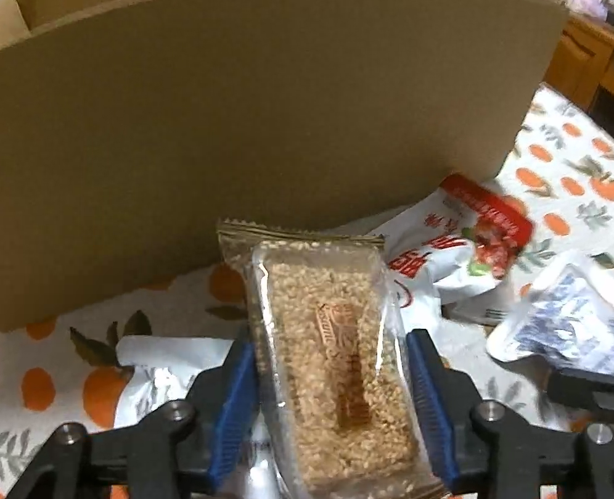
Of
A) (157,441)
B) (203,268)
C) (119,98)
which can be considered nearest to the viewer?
(157,441)

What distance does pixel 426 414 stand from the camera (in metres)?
0.087

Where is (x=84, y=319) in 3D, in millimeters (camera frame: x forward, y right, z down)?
(154, -105, 33)

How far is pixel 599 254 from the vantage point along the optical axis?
18.5 centimetres

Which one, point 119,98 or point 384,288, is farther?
point 384,288

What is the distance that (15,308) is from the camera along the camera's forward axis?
136 mm

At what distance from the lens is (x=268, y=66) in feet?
0.346

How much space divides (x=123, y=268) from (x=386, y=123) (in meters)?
0.125

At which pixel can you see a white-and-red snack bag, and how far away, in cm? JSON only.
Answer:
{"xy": [451, 250], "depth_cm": 15.7}

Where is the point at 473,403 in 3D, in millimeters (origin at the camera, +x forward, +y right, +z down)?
(79, 39, 37)

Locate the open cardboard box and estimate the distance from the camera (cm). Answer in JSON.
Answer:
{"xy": [217, 108], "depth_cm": 11.1}

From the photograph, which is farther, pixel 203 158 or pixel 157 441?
pixel 203 158

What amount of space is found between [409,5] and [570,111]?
12.06 inches

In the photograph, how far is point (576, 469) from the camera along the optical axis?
57 millimetres

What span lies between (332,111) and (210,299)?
95mm

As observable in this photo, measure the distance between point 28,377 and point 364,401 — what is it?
0.491 feet

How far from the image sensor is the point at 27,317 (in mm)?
144

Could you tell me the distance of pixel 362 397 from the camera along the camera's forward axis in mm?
100

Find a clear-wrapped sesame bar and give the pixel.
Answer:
[334, 361]

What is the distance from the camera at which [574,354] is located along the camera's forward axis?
0.125 m
